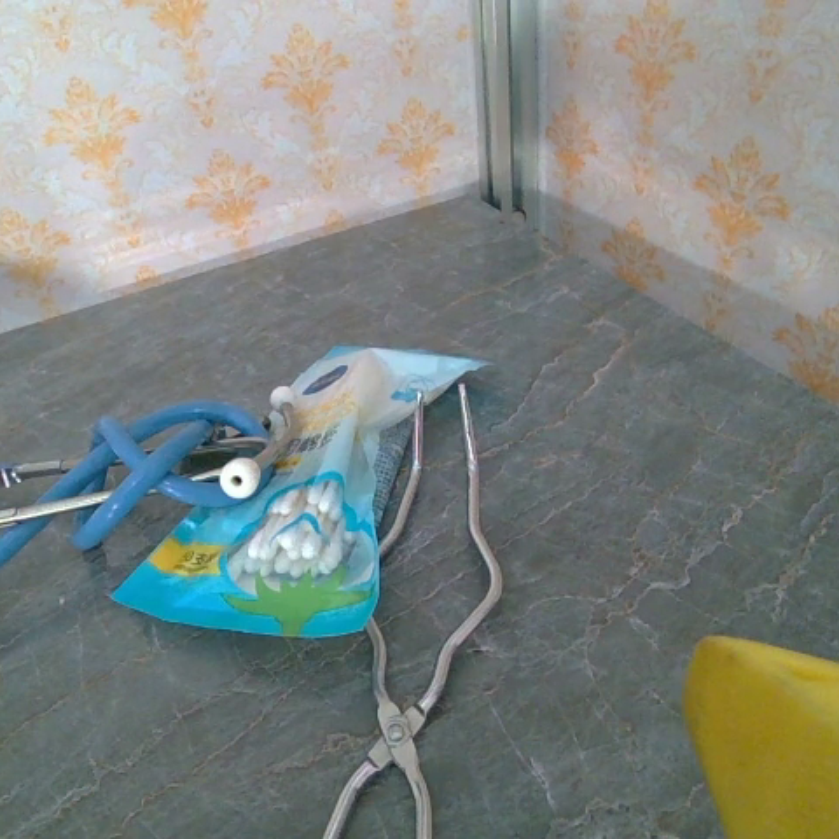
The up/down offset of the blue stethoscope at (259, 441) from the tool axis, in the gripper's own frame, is 5.2 cm down.
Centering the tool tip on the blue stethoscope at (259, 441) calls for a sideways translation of 3.1 cm left.
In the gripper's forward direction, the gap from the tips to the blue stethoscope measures 16.2 cm.
